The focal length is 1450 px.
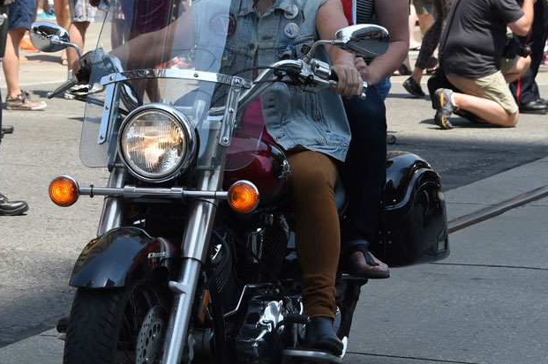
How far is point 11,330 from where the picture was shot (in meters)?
5.73

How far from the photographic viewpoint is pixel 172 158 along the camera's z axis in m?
4.05

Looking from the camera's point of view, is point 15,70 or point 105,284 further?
point 15,70

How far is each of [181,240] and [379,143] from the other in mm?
957

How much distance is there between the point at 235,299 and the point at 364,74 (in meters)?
1.02

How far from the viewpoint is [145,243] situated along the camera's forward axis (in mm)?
3993

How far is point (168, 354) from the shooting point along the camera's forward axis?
399 cm

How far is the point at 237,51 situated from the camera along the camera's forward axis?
4.40 meters

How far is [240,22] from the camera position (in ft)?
14.7

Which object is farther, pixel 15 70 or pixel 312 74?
pixel 15 70

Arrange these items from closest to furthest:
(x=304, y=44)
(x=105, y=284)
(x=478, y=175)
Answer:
(x=105, y=284) < (x=304, y=44) < (x=478, y=175)

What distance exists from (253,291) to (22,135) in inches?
249

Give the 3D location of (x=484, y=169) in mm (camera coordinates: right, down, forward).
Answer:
(1361, -81, 9416)

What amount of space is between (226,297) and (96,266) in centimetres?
57

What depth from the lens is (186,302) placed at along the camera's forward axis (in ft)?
13.2

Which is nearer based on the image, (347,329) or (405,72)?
(347,329)

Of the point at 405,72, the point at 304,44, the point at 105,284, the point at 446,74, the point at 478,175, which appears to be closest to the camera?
the point at 105,284

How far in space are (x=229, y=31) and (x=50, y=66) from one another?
35.1 ft

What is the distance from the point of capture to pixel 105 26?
446cm

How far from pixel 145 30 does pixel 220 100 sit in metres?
0.33

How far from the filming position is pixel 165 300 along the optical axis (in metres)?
4.17

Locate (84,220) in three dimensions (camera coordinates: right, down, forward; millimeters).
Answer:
(-1026, 210, 7843)

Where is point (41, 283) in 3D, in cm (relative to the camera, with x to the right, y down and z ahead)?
(-103, 45, 646)
